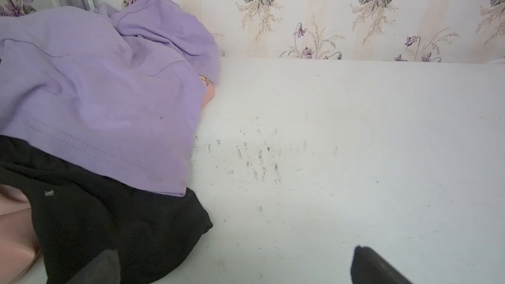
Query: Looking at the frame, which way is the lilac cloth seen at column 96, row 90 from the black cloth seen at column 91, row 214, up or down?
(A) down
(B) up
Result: (B) up
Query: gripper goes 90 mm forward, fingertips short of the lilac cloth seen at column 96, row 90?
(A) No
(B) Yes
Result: (B) Yes
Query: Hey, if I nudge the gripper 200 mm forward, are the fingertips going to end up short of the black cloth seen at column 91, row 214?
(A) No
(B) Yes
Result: (A) No
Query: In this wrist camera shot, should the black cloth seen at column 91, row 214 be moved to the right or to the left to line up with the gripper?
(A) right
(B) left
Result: (A) right
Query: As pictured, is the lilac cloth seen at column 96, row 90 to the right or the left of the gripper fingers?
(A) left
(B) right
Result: (A) left
